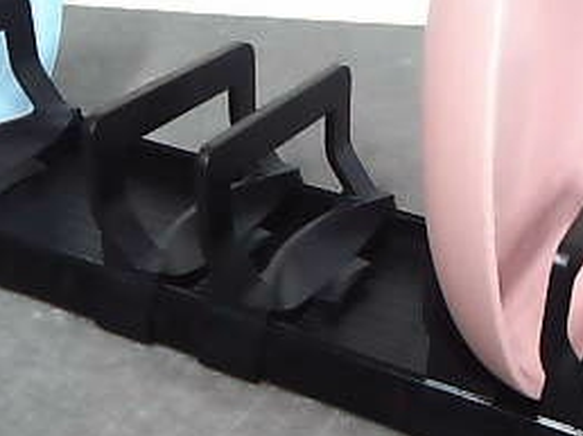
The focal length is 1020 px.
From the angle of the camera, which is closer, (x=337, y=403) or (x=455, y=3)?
(x=455, y=3)

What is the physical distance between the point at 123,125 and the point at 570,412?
0.177m

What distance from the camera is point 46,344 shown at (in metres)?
0.360

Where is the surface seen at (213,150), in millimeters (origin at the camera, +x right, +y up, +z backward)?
(-25, 21, -331)

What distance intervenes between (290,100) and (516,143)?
81 millimetres

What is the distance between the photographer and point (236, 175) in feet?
1.141

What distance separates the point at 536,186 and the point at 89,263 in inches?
6.34

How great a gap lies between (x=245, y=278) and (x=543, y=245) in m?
0.108

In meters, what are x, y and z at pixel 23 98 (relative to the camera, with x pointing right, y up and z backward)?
(-0.123, 0.054, -0.485)

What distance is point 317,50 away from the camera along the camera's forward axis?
658mm

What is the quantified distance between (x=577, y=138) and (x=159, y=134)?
0.229 metres

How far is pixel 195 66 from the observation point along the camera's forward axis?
0.393 m

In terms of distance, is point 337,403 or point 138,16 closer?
point 337,403

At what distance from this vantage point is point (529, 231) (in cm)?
35.9

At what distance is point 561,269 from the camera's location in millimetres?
282

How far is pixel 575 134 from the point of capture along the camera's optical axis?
1.243ft

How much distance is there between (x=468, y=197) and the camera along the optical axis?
252mm

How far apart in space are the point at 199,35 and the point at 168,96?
29.8 centimetres

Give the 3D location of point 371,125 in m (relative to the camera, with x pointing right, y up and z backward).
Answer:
(0.043, 0.049, -0.552)

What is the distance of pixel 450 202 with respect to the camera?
258 millimetres

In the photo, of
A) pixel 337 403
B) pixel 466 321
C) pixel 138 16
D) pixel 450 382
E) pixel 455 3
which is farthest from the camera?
pixel 138 16

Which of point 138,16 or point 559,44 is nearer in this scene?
point 559,44

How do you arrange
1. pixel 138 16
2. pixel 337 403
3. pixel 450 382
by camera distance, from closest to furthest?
1. pixel 450 382
2. pixel 337 403
3. pixel 138 16
